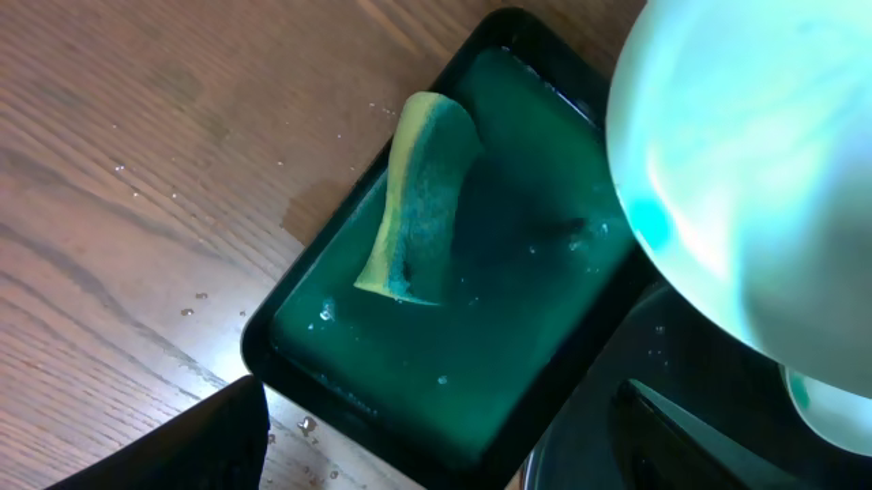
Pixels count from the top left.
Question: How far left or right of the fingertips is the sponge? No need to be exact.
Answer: left by 13 millimeters

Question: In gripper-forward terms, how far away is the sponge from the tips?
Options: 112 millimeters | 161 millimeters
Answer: 161 millimeters

